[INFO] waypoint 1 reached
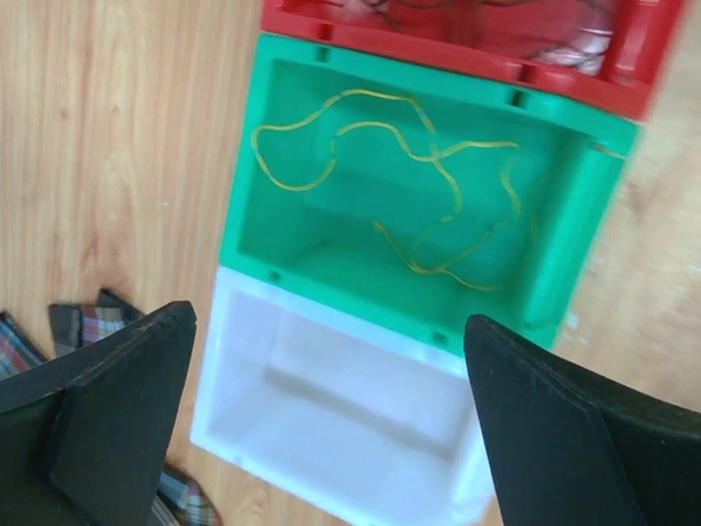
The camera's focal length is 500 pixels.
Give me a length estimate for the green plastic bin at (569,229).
Roughly 17.9 cm.
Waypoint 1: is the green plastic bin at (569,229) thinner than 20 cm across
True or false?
True.
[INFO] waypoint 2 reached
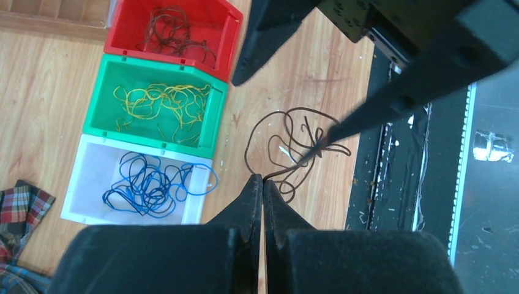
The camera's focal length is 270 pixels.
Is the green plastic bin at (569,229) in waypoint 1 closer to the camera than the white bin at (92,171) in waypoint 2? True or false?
True.
